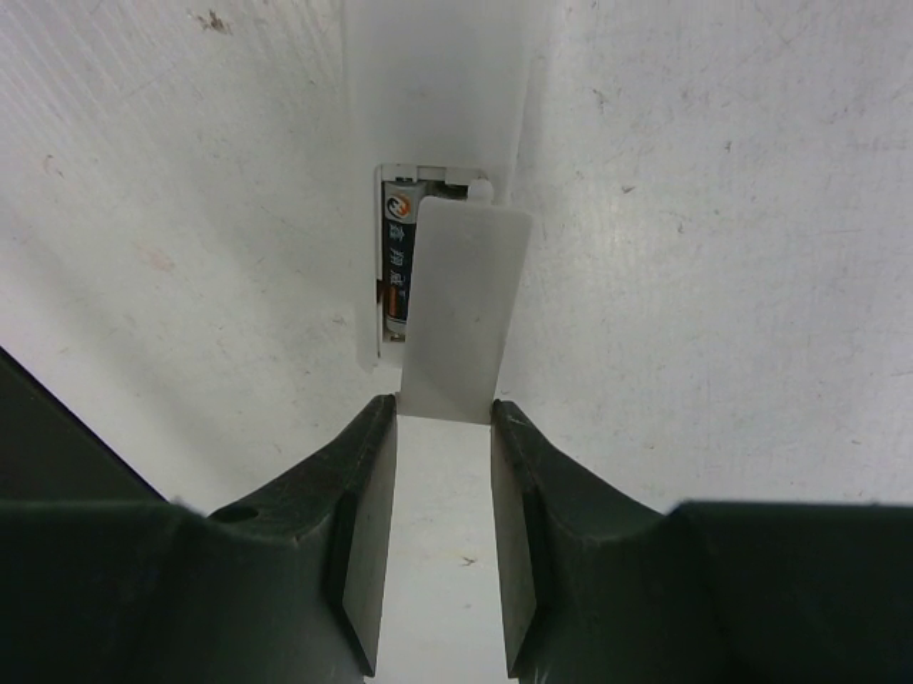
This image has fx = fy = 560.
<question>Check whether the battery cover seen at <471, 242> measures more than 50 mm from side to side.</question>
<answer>nope</answer>
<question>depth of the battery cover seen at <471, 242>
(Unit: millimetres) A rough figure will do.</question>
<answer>around 117 mm</answer>
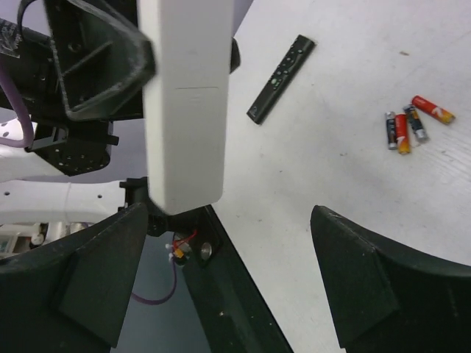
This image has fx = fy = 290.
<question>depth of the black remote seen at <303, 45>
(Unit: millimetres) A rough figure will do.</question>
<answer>around 437 mm</answer>
